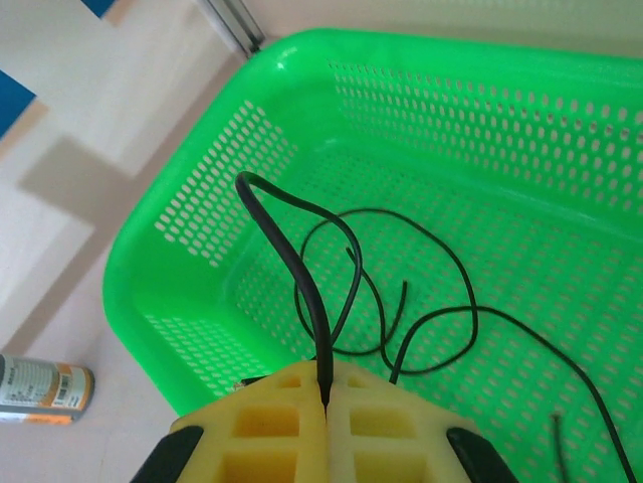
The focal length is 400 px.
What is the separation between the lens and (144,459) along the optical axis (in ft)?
1.06

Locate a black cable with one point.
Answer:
[296,253]

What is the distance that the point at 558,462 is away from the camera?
0.21m

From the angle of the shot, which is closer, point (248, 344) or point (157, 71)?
point (248, 344)

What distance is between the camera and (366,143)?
13.55 inches

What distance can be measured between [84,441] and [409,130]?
39.6 centimetres

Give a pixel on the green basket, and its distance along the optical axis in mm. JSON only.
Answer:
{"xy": [151, 272], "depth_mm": 307}

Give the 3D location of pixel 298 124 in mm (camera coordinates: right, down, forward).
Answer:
(-18, -104, 351)

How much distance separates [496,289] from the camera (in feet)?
0.84

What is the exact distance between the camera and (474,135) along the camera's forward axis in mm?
264

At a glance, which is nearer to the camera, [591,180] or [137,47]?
[591,180]

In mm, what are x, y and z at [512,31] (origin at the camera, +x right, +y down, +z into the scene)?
(148, -161, 300)

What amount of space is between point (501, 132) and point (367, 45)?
0.11 metres

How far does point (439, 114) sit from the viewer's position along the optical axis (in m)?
0.27

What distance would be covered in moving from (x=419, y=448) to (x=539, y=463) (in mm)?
203

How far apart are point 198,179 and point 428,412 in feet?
0.94

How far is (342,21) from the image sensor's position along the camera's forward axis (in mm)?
415

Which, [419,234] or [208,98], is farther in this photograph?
[208,98]

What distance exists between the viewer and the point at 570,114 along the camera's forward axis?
20.8cm
